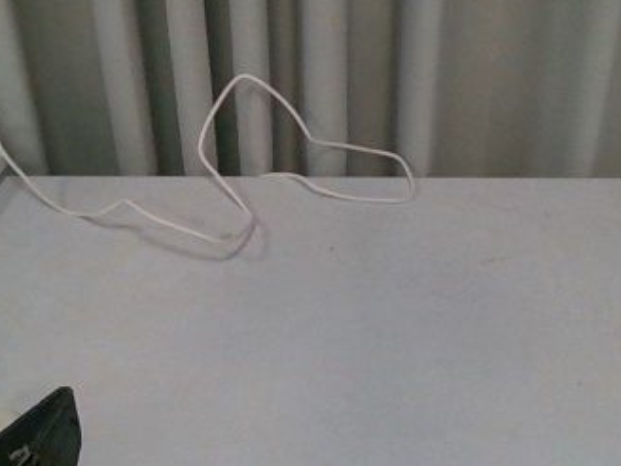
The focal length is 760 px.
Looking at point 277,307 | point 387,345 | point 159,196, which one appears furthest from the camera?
point 159,196

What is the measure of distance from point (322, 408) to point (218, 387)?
0.057 meters

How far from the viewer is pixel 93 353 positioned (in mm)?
422

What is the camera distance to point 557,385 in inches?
15.48

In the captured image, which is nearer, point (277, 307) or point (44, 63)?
point (277, 307)

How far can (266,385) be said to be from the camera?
39.7 cm

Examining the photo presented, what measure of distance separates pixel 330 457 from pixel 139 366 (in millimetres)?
123

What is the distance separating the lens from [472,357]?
1.356 feet

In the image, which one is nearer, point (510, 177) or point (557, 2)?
point (557, 2)

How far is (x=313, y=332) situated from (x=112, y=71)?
0.960 feet

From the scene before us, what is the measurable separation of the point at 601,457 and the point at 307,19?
368 mm

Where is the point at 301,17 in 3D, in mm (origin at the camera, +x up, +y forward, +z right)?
(163, 574, -6)

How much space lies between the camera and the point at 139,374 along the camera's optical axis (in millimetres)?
406

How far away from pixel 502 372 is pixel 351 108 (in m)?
0.286

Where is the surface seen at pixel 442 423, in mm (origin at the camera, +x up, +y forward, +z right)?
(-94, 372, 65)

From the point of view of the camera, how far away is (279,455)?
1.166 ft

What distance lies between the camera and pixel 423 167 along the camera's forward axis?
0.622 m

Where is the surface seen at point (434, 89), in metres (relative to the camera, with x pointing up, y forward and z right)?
(0.112, 0.593, 0.097)

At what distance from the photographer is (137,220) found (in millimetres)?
548

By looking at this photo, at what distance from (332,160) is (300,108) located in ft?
0.161

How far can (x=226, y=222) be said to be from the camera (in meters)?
0.543

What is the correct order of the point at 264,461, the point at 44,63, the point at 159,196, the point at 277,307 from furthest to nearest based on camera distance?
the point at 44,63 > the point at 159,196 > the point at 277,307 > the point at 264,461
